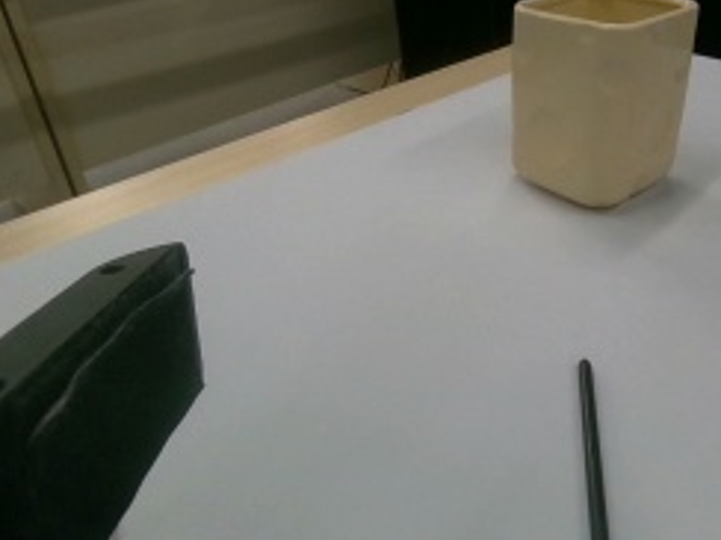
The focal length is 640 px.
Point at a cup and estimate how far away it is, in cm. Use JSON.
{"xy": [604, 36], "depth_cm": 31.7}
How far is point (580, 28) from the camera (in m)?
0.322
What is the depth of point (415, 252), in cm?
34.5
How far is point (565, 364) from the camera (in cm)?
27.0
